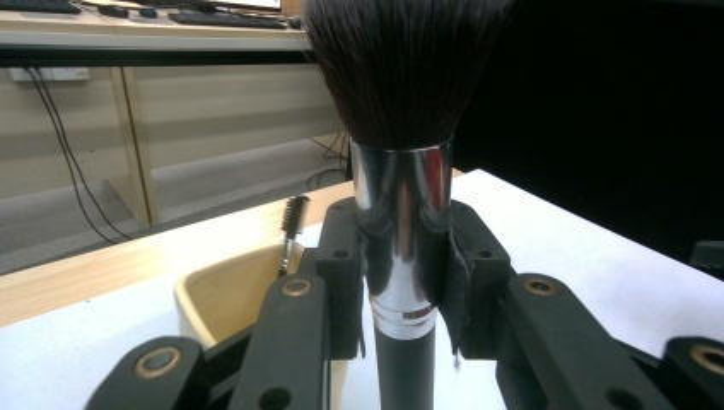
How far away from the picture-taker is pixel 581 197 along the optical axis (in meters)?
0.97

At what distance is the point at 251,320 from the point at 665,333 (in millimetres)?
404

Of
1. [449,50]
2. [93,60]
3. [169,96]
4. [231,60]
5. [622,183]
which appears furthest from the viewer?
[169,96]

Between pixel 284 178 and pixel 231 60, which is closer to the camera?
pixel 231 60

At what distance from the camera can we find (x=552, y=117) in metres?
1.01

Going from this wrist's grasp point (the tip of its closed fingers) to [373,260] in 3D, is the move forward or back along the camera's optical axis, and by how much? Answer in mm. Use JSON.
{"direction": "back", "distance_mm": 23}

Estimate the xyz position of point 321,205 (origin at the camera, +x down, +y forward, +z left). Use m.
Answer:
(0.001, 0.532, 0.059)

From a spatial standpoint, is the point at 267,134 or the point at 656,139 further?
the point at 267,134

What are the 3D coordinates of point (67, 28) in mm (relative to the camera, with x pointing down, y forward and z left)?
(-474, 984, 790)

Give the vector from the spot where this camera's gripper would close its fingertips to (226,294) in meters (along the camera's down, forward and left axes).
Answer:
(0.048, 0.117, 0.095)

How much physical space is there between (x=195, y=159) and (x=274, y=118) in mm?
376

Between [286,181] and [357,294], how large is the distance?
192.9 centimetres

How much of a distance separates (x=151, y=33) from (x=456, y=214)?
1.31 meters

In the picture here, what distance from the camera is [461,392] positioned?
0.29 metres

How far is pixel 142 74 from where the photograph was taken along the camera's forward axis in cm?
120.7

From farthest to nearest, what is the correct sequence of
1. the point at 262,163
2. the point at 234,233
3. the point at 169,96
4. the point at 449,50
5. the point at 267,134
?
the point at 262,163 → the point at 267,134 → the point at 169,96 → the point at 234,233 → the point at 449,50

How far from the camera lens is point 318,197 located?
554mm

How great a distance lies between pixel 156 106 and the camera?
1.27 metres

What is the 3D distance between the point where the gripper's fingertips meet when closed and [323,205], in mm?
424

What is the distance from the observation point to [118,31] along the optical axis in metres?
1.06

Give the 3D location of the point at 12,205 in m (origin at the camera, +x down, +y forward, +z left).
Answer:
(0.002, 1.186, 1.128)

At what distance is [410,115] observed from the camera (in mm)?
71

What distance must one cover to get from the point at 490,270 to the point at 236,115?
156.4 cm

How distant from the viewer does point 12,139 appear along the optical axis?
3.390 ft

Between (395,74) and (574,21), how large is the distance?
1.09 meters

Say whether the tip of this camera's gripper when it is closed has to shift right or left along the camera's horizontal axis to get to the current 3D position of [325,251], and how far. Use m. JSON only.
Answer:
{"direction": "left", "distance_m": 0.018}

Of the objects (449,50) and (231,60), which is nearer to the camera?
(449,50)
